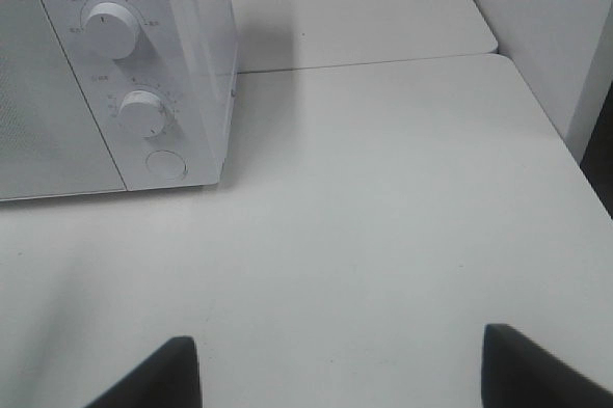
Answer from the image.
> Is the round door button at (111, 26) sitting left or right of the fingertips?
left
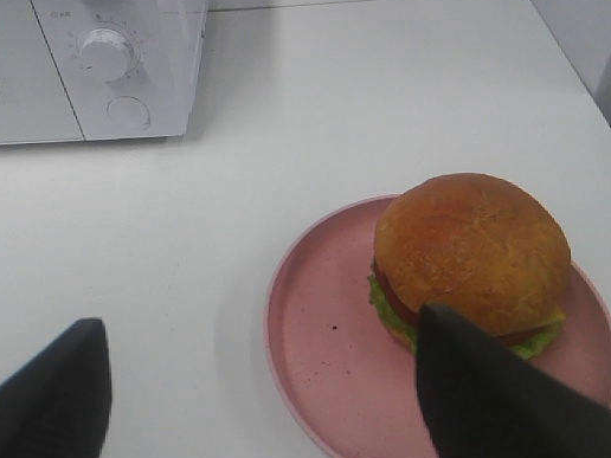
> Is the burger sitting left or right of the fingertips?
right
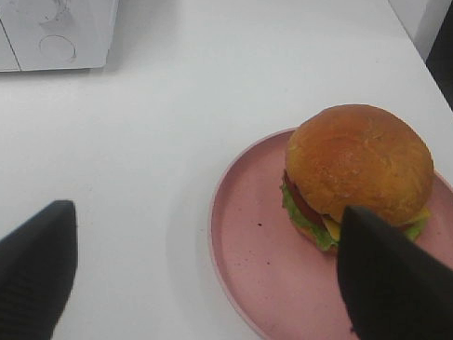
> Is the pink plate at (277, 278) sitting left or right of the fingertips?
right
